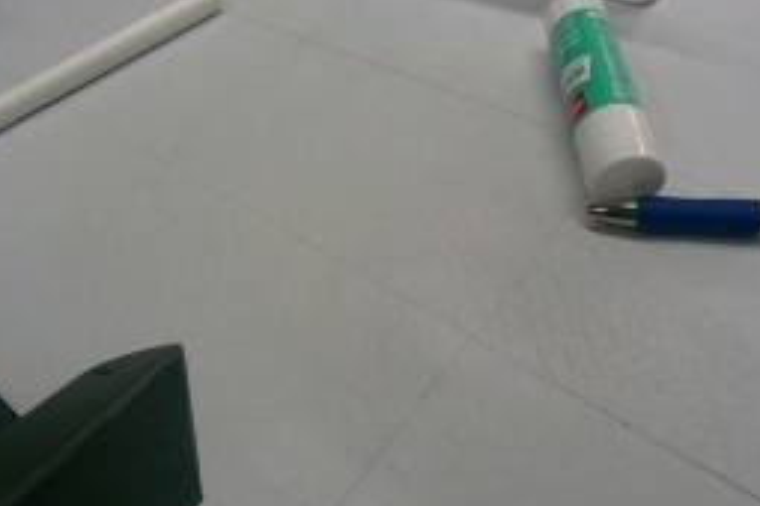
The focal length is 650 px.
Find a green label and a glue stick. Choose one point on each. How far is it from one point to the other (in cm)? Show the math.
Green label: pixel (594, 81), depth ≈ 22.5 cm
Glue stick: pixel (618, 153), depth ≈ 20.9 cm
Gap in the image plane ≈ 3.0 cm
Depth gap = 22.5 - 20.9 = 1.6 cm
Distance = √(gap in the image plane² + depth gap²) = √(3.0² + 1.6²) = 3.4 cm
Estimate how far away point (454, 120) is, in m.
0.262
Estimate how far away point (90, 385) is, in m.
0.078
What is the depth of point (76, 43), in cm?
34.4
